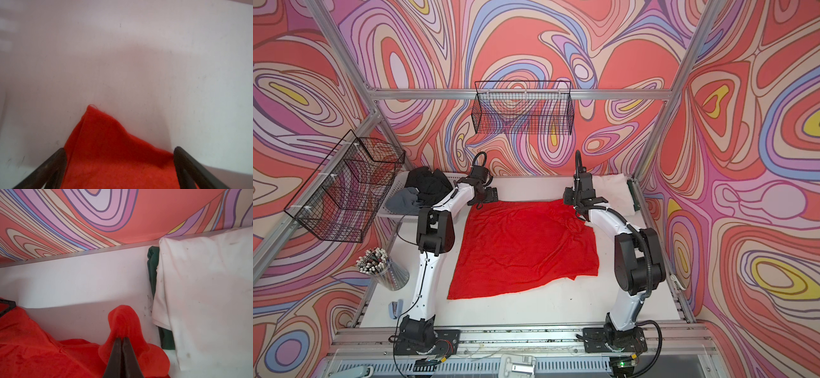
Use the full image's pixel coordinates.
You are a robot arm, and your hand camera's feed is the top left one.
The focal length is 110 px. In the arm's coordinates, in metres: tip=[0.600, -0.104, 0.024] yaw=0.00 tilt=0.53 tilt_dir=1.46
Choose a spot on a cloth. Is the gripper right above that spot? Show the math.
Cloth: at (113, 157)
Going straight down, the gripper lands at: (116, 153)
Error right in the picture: about -0.003 m
Error up in the picture: about -0.004 m
Picture right, in the arm's axes = (cos(yaw), sin(yaw)) = (cos(0.00), sin(0.00)) = (1.000, 0.000)
Picture up, in the arm's axes = (-sin(yaw), cos(yaw)) = (0.000, 1.000)
Move = error right * picture right + error up * picture up = -0.003 * (1.000, 0.000) + (-0.004) * (0.000, 1.000) = (-0.003, -0.004) m
Goal = tip + move = (0.600, -0.104) + (-0.003, -0.004) = (0.597, -0.108) m
Length of the move = sqrt((-0.003)^2 + (-0.004)^2) = 0.005 m
Lined up (within 0.02 m)? 0.005 < 0.02, so yes
